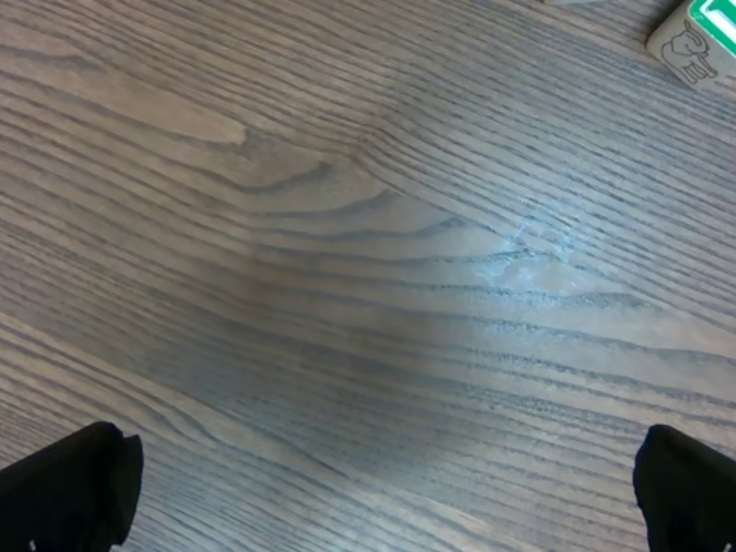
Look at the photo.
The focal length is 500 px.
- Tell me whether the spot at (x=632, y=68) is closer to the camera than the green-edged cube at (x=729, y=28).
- No.
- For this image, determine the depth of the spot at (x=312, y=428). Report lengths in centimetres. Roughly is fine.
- About 22 centimetres.
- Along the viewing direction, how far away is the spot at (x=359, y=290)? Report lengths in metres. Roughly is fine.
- About 0.22 metres.
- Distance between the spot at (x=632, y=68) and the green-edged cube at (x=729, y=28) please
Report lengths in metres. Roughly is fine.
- About 0.04 metres.
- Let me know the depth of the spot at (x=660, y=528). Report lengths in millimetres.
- About 81 millimetres.
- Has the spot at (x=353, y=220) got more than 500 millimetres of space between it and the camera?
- No.
